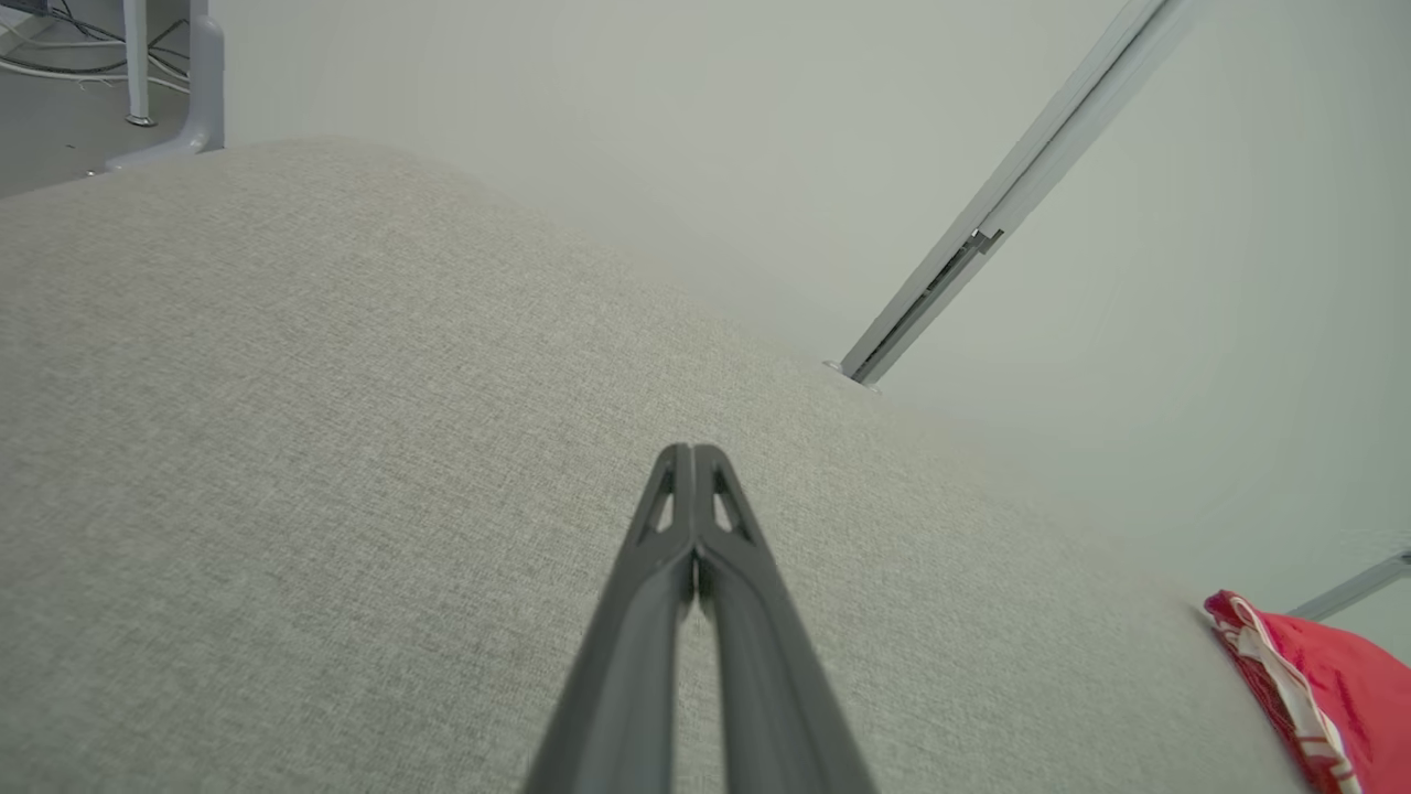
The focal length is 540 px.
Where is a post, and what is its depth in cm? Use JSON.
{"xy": [992, 208], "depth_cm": 68.1}
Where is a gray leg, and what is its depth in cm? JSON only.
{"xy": [204, 76], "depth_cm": 69.1}
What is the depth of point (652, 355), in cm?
31.9
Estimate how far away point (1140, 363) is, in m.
0.76
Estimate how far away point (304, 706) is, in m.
0.13
